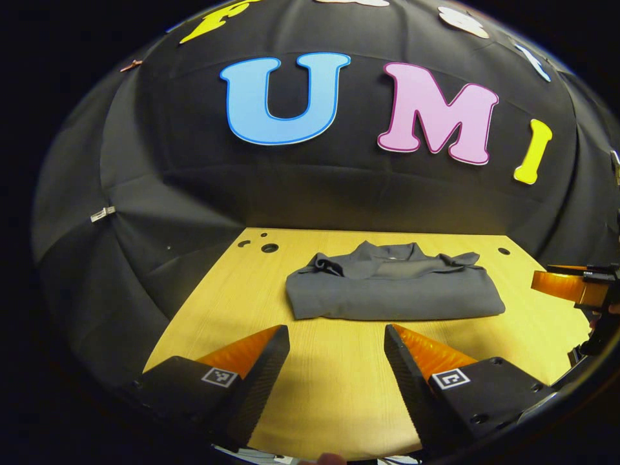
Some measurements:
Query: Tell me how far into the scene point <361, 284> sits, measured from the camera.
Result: 423 mm
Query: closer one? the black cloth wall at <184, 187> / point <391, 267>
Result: point <391, 267>
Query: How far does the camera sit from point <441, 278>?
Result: 418 mm
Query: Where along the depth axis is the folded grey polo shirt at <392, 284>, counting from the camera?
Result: 420 mm
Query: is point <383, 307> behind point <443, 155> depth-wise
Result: no
